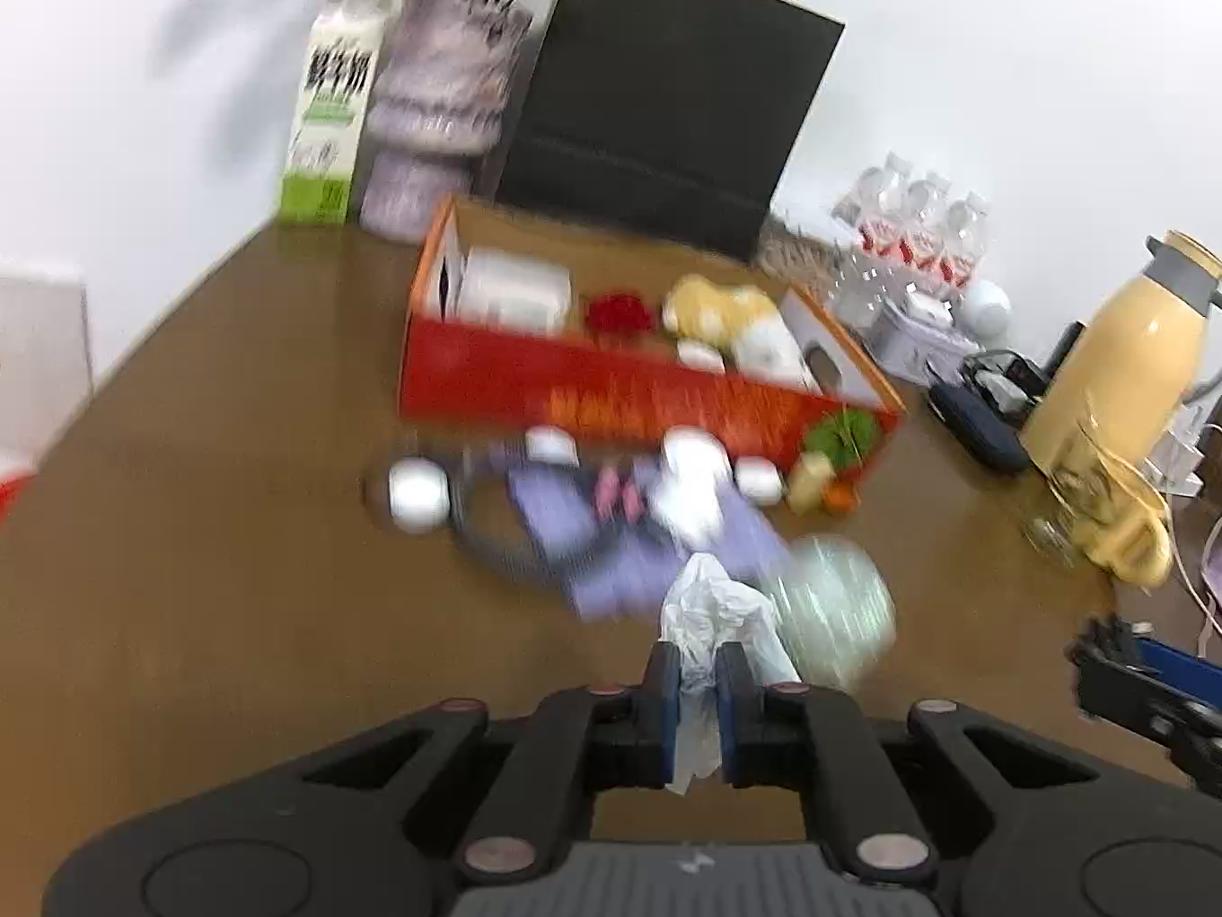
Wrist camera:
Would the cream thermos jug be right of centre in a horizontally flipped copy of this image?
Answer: no
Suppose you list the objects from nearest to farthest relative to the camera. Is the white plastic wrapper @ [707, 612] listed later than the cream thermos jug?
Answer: no
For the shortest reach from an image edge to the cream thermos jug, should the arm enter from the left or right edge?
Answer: right
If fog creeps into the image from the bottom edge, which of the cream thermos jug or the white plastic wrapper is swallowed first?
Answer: the white plastic wrapper
